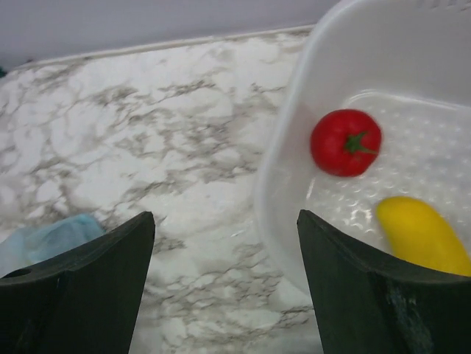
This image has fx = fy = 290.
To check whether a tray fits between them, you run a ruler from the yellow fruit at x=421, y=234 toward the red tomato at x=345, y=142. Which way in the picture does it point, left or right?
Left.
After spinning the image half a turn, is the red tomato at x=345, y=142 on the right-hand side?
No.
